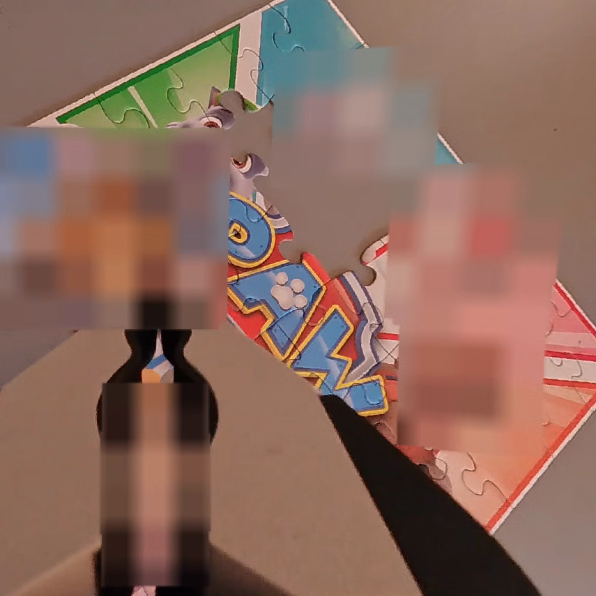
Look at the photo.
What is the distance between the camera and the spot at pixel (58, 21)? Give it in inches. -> 8.7 in
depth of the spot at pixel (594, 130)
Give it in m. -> 0.352 m
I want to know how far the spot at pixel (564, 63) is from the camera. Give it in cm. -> 35.9 cm
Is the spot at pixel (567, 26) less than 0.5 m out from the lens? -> yes
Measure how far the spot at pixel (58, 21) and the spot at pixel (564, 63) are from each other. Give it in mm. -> 269 mm
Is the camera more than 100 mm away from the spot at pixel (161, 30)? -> yes
